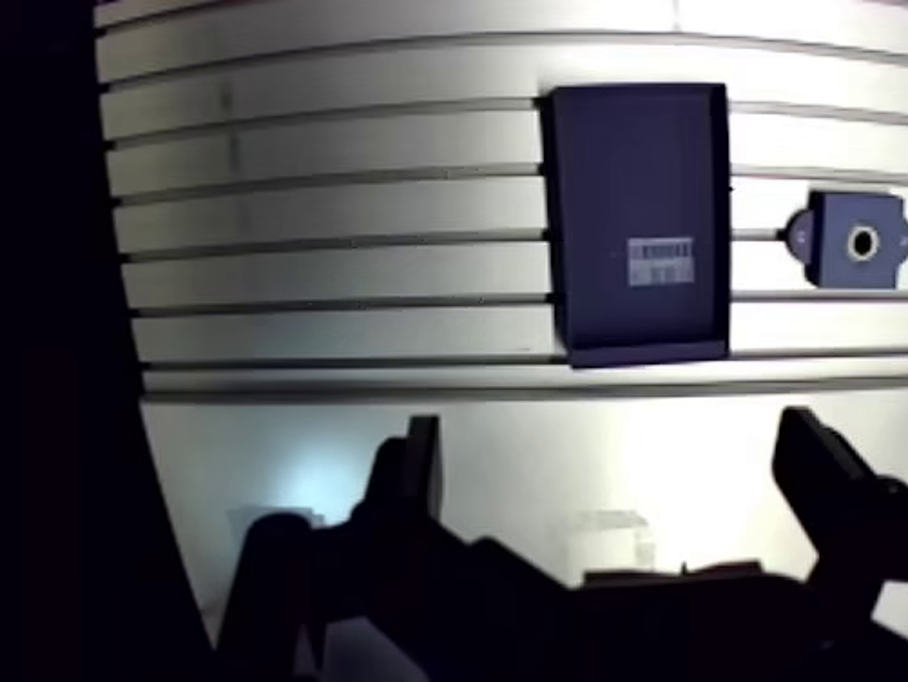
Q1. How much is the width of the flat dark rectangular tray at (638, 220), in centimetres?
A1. Close to 13.7 centimetres.

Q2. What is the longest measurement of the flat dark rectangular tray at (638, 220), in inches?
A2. It comes to about 8.2 inches.

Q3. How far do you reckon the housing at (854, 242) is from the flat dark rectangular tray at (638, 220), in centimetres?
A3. About 17.9 centimetres apart.

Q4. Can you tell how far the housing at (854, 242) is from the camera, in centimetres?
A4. Roughly 49.3 centimetres.

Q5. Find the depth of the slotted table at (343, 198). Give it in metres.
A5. 0.517 metres or so.

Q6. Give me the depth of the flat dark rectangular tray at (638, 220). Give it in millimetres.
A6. I'd estimate 506 millimetres.

